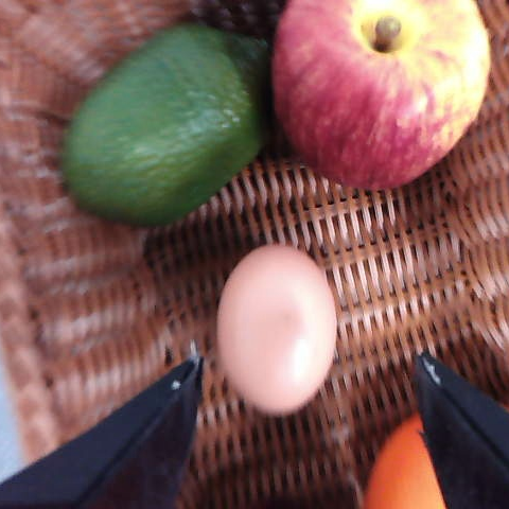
If you had to point to where the red-yellow apple isn't, would you point left or right of centre?
Answer: left
Using column numbers that increase to the right, is the column of the red-yellow apple the bigger number compared with the egg located at (277, 322)?
Answer: yes
Printing this photo line by line beginning at the top, would the egg located at (277, 322) start printing later than the red-yellow apple?
Answer: yes
If the green fruit located at (174, 121) were pushed toward the right edge of the photo, would it get horizontally farther from the egg located at (277, 322)?
Answer: no
